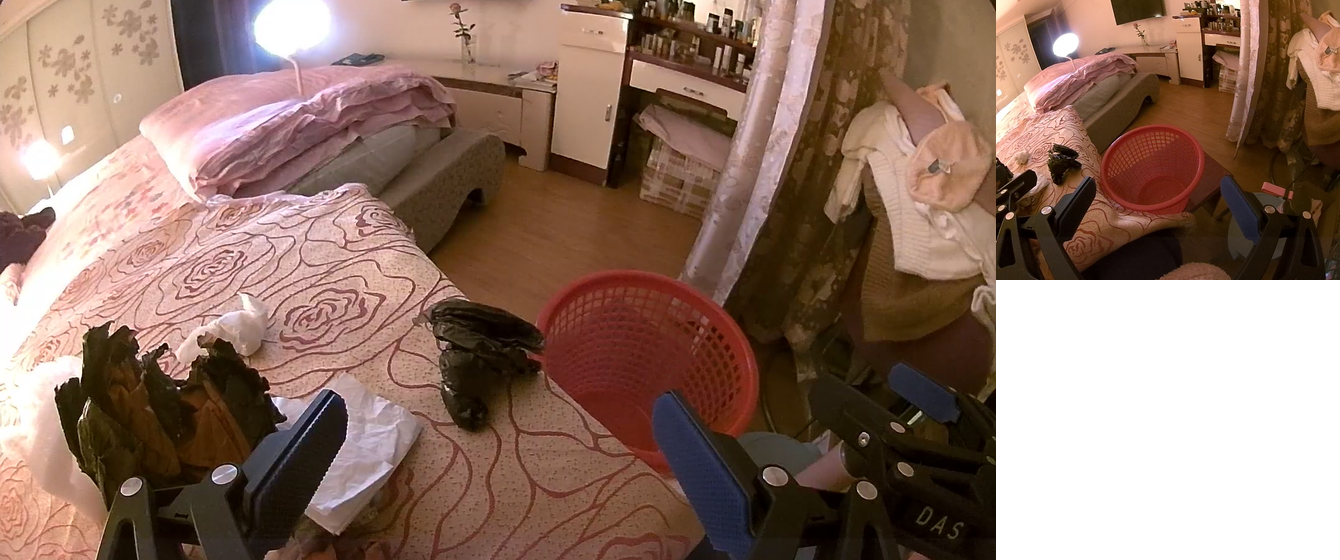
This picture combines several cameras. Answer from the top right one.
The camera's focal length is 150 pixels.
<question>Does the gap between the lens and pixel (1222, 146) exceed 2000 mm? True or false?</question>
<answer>False.</answer>
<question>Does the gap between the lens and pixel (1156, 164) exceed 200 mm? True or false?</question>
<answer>True.</answer>
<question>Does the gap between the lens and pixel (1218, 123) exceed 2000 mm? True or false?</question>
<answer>False.</answer>
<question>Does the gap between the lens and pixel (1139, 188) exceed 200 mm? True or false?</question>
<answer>True.</answer>
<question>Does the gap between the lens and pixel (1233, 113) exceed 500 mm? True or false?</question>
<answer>True.</answer>
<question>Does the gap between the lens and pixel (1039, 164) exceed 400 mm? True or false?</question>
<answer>False.</answer>
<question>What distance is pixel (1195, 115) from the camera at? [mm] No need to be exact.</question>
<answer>About 1267 mm.</answer>
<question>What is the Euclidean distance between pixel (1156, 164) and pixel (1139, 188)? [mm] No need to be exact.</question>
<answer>About 84 mm.</answer>
